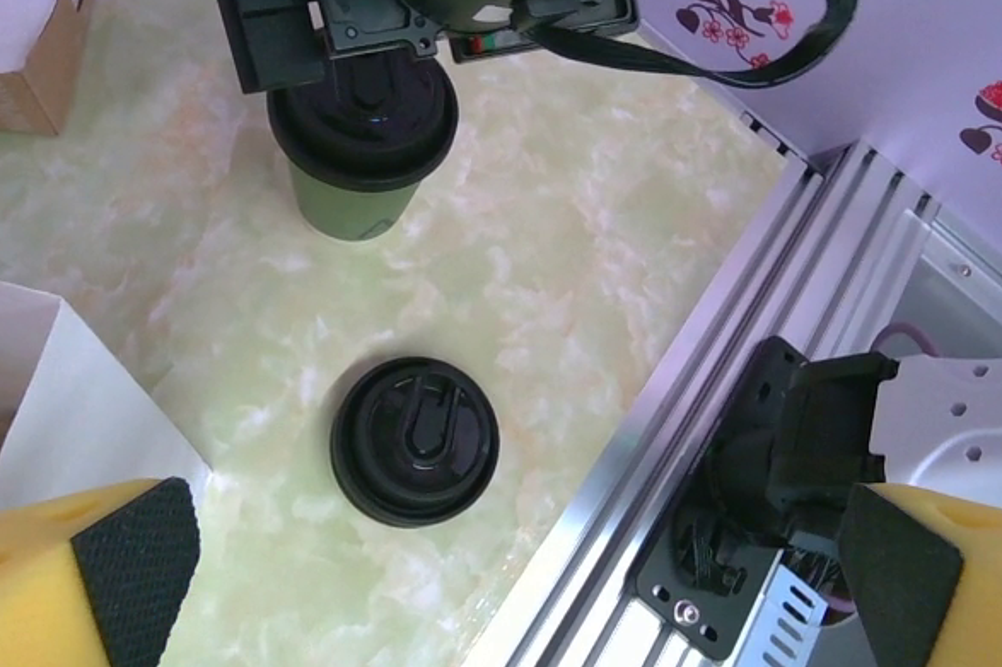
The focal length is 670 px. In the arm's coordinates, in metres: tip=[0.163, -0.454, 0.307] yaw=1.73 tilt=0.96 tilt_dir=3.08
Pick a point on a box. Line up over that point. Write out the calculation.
Box: at (28, 101)
Spot straight below the gripper: (353, 532)
Offset right in the picture: about -0.191 m
Offset up in the picture: about 0.202 m
Picture right, in the arm's axes = (cos(yaw), sin(yaw)) = (cos(1.73), sin(1.73)) = (-0.159, 0.987)
Picture up, in the arm's axes = (-sin(yaw), cos(yaw)) = (-0.987, -0.159)
Move = offset right * picture right + offset up * picture up = -0.191 * (-0.159, 0.987) + 0.202 * (-0.987, -0.159) = (-0.169, -0.221) m
Goal = tip + move = (0.163, -0.454) + (-0.169, -0.221) = (-0.006, -0.675) m
Length of the move = sqrt((-0.169)^2 + (-0.221)^2) = 0.278 m
Lined up before the move (within 0.02 m)? 0.278 >= 0.02, so no
